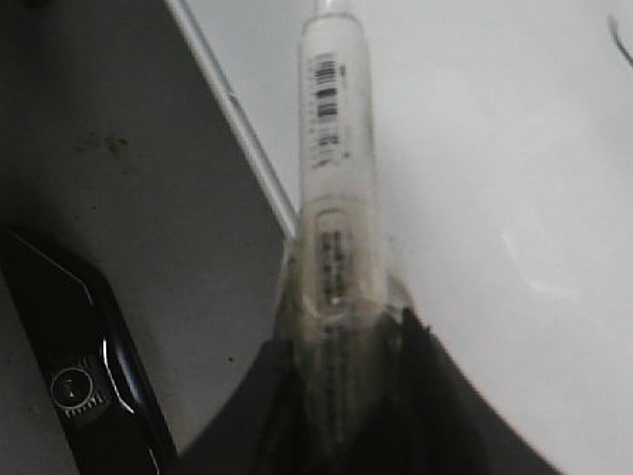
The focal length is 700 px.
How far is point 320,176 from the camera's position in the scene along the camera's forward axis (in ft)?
0.422

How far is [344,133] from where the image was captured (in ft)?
0.430

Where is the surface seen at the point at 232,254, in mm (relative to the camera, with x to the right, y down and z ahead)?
(-135, 27, 1135)

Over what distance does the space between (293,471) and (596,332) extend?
10.60 inches

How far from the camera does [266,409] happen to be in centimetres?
9.0

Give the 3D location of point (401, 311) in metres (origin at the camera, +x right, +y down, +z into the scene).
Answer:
(0.015, 0.013, 0.123)

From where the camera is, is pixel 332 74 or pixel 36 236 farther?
pixel 36 236

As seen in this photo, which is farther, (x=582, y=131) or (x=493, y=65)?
(x=493, y=65)

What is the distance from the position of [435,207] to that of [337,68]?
0.770ft

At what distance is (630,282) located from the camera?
0.973 feet

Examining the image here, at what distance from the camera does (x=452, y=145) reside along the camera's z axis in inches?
13.62

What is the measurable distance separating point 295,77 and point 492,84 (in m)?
0.137

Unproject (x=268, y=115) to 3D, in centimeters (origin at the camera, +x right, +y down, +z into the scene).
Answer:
(-3.1, -7.8, 44.4)

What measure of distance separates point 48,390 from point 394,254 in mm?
628

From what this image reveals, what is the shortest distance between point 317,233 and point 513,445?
5.6cm

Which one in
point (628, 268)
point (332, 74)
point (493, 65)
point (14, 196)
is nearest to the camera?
point (332, 74)

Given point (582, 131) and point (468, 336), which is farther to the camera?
point (468, 336)

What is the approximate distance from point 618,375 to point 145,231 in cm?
92.1

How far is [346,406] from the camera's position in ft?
0.308

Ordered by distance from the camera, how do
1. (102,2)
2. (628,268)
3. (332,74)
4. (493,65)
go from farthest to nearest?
1. (102,2)
2. (493,65)
3. (628,268)
4. (332,74)

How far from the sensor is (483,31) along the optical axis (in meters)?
0.319

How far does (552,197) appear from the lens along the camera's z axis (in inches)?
12.34

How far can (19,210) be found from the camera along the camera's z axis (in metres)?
1.122
